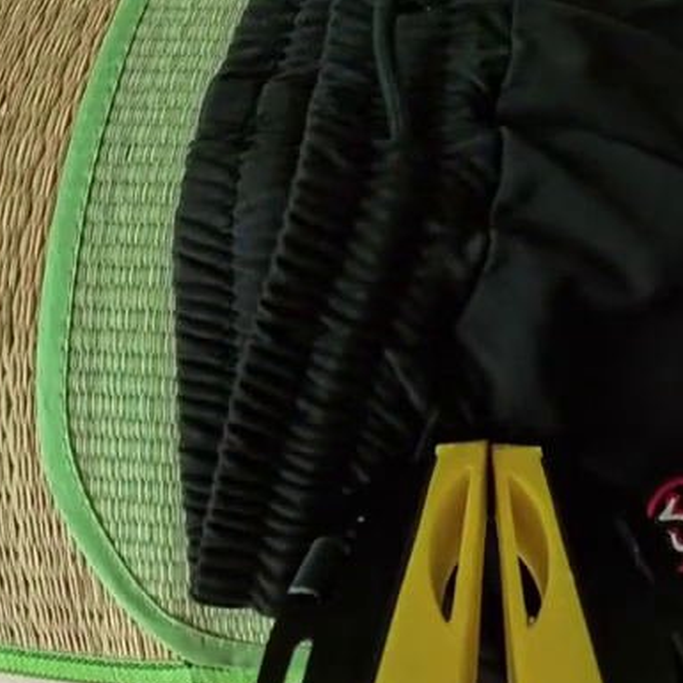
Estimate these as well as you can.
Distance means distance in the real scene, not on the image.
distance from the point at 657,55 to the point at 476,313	20.3 centimeters
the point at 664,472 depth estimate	24.0 centimeters
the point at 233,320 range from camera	22.6 centimeters
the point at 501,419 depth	22.4 centimeters
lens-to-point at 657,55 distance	23.8 centimeters
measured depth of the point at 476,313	22.1 centimeters
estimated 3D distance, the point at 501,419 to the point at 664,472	11.9 centimeters
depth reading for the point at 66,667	23.6 centimeters
